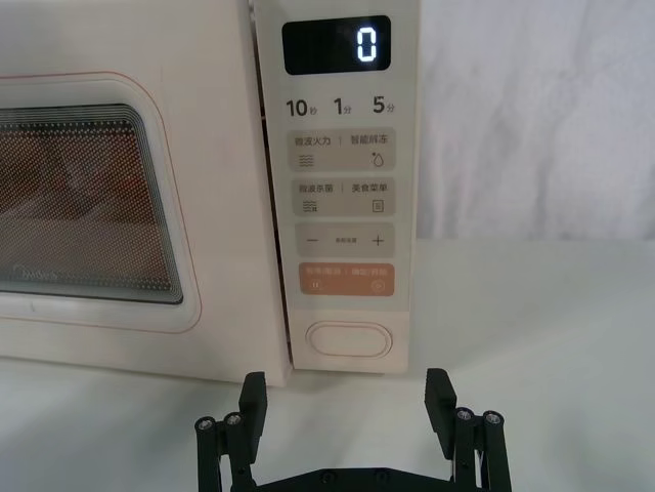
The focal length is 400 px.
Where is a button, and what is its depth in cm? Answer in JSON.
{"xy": [348, 339], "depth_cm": 26.7}
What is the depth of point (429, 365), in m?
0.300
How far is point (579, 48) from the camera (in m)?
0.457
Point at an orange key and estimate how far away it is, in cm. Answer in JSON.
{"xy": [345, 280], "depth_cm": 24.7}
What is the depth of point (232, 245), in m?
0.251
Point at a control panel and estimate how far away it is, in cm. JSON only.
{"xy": [338, 196], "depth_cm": 22.6}
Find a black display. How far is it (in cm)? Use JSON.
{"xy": [337, 46], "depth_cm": 19.4}
